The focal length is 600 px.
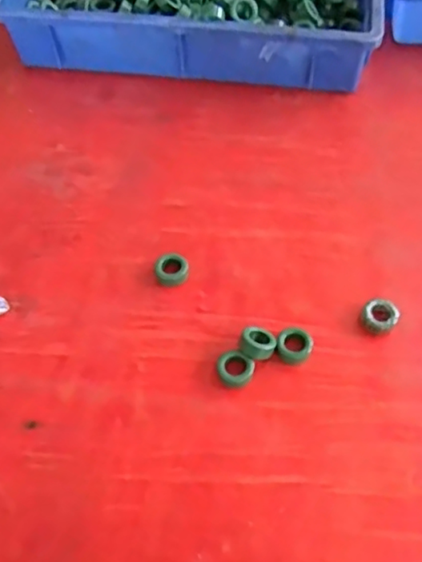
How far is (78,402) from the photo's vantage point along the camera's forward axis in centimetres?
49.7

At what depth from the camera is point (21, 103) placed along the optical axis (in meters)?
0.719

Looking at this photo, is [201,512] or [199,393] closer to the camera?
[201,512]

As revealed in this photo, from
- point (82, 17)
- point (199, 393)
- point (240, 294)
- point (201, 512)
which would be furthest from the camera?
point (82, 17)

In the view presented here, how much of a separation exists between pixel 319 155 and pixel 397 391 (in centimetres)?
28.3

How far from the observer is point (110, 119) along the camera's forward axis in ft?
2.311

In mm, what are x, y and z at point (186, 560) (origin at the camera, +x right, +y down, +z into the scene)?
(-18, 202, 420)

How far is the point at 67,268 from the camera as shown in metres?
0.576

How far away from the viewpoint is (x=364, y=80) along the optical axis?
0.732 meters

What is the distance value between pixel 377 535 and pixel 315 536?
0.148 ft

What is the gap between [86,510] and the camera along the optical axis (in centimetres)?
44.8

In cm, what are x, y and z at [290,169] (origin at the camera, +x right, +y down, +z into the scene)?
(8.5, -11.8, 64.4)

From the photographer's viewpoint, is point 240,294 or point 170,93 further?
point 170,93

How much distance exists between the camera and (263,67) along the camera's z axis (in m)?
0.705

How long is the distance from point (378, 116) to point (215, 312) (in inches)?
12.82

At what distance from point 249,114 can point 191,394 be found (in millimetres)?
354

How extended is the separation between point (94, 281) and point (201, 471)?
0.208 meters

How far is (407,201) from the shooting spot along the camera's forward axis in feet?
1.994

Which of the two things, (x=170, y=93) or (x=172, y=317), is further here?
(x=170, y=93)

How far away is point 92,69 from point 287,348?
0.440m

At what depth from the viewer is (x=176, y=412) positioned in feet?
1.589

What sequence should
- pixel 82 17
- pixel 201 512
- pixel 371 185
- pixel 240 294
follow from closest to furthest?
pixel 201 512 < pixel 240 294 < pixel 371 185 < pixel 82 17

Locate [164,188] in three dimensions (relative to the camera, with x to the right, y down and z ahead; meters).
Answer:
(-0.047, -0.095, 0.632)
